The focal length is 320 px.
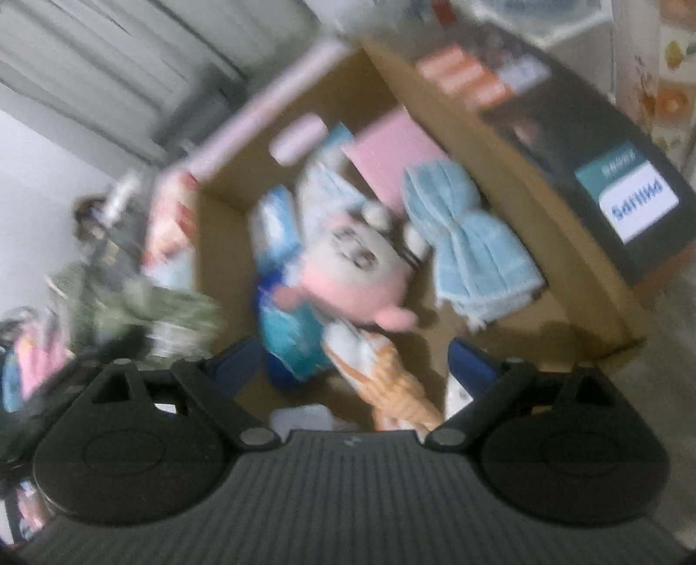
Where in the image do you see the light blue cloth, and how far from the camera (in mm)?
(469, 243), 243 mm

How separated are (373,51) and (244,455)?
1.163 feet

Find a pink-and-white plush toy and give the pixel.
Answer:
(352, 265)

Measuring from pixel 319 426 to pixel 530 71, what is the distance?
52.6 cm

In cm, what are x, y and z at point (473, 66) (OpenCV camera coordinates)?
(18.9, -32.7, 42.3)

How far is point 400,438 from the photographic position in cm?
5.8

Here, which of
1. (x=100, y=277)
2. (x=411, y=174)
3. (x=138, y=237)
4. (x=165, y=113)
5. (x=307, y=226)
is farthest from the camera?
(x=165, y=113)

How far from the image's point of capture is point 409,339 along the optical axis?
27.5 centimetres

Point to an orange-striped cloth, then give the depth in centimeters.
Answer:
(391, 382), 24.0 centimeters

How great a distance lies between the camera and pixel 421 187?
27.6 centimetres

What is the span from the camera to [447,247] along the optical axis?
25.4 centimetres

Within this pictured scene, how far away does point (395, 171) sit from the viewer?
0.301m

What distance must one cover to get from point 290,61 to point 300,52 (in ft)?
0.289

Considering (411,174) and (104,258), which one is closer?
(411,174)

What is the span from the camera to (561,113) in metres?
0.325

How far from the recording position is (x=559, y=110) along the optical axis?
12.92 inches

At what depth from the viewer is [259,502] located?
0.040 metres

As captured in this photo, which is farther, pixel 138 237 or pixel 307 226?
pixel 138 237

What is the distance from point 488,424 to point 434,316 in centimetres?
21.3

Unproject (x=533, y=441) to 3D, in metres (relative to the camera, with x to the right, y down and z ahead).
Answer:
(0.036, 0.034, 0.051)
